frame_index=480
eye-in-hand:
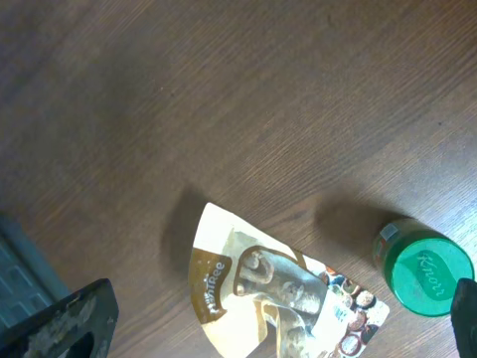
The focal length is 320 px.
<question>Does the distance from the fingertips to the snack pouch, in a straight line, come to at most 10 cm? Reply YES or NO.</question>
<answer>NO</answer>
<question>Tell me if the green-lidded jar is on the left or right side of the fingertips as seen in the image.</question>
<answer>Right</answer>
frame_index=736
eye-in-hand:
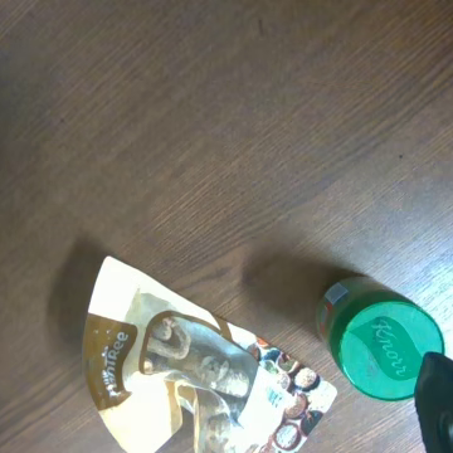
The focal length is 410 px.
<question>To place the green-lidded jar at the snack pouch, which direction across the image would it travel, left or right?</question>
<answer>Left</answer>
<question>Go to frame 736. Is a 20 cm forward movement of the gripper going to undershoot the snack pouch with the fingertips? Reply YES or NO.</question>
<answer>NO</answer>
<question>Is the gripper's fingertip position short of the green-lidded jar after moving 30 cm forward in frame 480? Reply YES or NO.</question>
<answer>NO</answer>
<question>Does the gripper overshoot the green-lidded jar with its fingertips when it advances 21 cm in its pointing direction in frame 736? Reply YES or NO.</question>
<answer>YES</answer>
